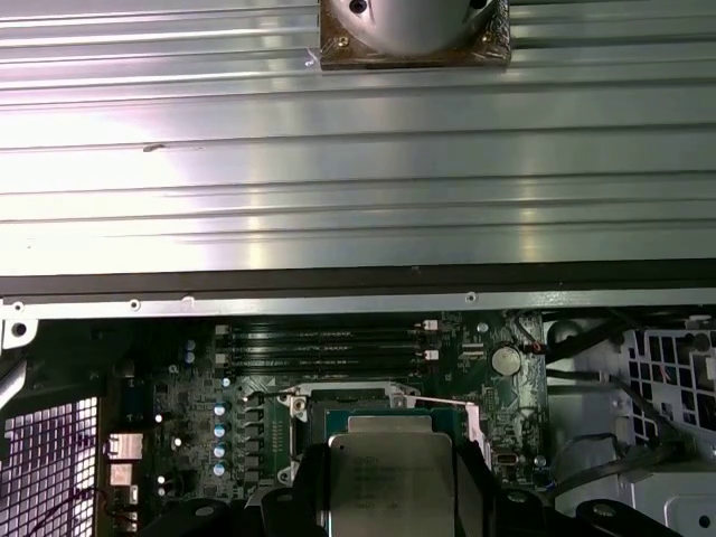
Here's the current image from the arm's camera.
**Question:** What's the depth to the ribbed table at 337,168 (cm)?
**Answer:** That's 37.2 centimeters.

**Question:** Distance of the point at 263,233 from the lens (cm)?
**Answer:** About 37.0 centimeters from the camera.

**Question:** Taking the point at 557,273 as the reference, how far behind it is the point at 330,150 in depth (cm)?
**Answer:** Approximately 19.5 centimeters.

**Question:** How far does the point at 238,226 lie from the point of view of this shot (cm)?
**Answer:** It's 37.2 centimeters away.

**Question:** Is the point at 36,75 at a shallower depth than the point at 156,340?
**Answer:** no

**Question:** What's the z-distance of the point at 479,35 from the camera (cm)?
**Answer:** 36.3 centimeters or so.

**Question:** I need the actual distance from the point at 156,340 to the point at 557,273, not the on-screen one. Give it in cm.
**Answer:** approx 28.1 centimeters

